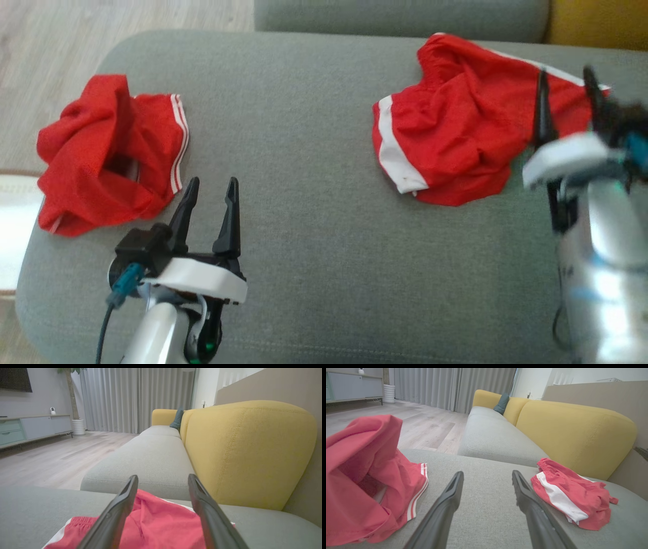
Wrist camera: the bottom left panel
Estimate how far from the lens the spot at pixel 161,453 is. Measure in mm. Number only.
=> 814
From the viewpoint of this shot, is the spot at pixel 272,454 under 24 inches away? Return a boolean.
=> true
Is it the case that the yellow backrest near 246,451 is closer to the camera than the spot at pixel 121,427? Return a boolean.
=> true
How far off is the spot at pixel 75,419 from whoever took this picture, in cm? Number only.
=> 287.1
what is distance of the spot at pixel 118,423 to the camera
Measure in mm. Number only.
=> 3588
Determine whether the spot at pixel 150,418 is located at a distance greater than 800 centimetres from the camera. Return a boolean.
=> false
